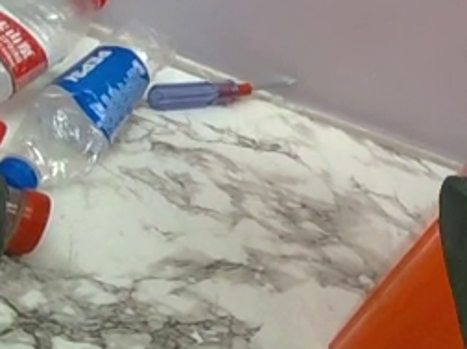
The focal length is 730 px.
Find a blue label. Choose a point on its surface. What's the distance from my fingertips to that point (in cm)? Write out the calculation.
Where the fingertips would meet: at (222, 193), depth ≈ 14.9 cm
Blue label: at (107, 82), depth ≈ 56.8 cm
Forward = object depth - fingertip depth = 56.8 - 14.9 = 41.9 cm
Right of the fingertips ≈ -10.9 cm
Down from the fingertips ≈ -3.4 cm
Total distance = √(forward² + right² + down²) = √(41.9² + (-10.9)² + (-3.4)²) = 43.4 cm
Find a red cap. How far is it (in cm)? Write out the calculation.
Pixel: (37, 204)
Edges: (20, 253), (42, 192)
Size in the image = √((42 - 20)² + (253 - 192)²) = 65 px
Actual size ≈ 3.9 cm
Distance from the camera = focal length × actual size / size in the image = 730 × 3.9 / 65 = 43.8 cm
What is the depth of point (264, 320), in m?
0.53
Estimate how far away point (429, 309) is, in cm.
43.7
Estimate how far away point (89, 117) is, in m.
0.55
